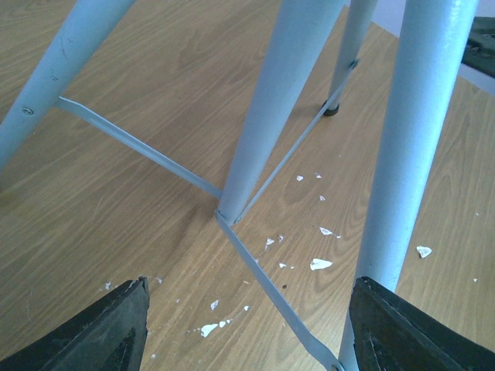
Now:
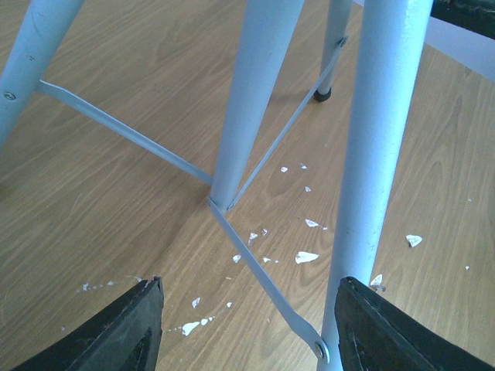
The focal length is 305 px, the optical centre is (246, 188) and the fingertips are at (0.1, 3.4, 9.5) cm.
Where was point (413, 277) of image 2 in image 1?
[423, 287]
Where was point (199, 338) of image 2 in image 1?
[218, 340]
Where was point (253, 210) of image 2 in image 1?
[270, 216]
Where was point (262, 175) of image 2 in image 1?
[278, 182]
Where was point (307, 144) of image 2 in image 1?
[321, 154]
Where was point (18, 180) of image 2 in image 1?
[45, 178]
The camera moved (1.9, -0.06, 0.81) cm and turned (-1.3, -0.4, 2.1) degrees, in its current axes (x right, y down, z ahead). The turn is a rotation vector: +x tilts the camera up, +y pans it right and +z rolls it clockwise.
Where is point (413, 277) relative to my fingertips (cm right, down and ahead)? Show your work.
Match in image 1: (423, 287)
Lens distortion: small
Corrected for the turn = (423, 287) rotated by (1.3, 0.4, -2.1) degrees = (428, 273)
Disparity in x = 428 - 413 = 15 px
Pixels from centre = 428 - 246 = 182 px
Depth = (focal length · move right - pixels from centre · move ahead) / disparity = (305 · 1.9 - 182 · 0.81) / 15 = (579.5 - 147.42) / 15 = 432.08 / 15 = 28.8 cm
Right of the camera ≈ 15.9 cm
Down from the camera ≈ 8.5 cm
From the fingertips = (right, down, depth) - fingertips = (15.9, 8.5, 28.8) - (0.1, 3.4, 9.5) = (15.8, 5.1, 19.3) cm
Between the fingers? no
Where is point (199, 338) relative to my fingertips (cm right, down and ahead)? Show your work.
Match in image 1: (218, 340)
Lens distortion: small
Corrected for the turn = (218, 340) rotated by (1.3, 0.4, -2.1) degrees = (226, 332)
Disparity in x = 226 - 199 = 27 px
Pixels from centre = 226 - 246 = -20 px
Depth = (focal length · move right - pixels from centre · move ahead) / disparity = (305 · 1.9 - (-20) · 0.81) / 27 = (579.5 - (-16.2)) / 27 = 595.7 / 27 = 22.1 cm
Right of the camera = (x - centre x) · depth / focal length = (199 - 246) · 22.1 / 305 = -3.4 cm
Down from the camera = (y - centre y) · depth / focal length = (338 - 188) · 22.1 / 305 = 10.9 cm
From the fingertips = (right, down, depth) - fingertips = (-3.4, 10.9, 22.1) - (0.1, 3.4, 9.5) = (-3.5, 7.5, 12.6) cm
Between the fingers? no
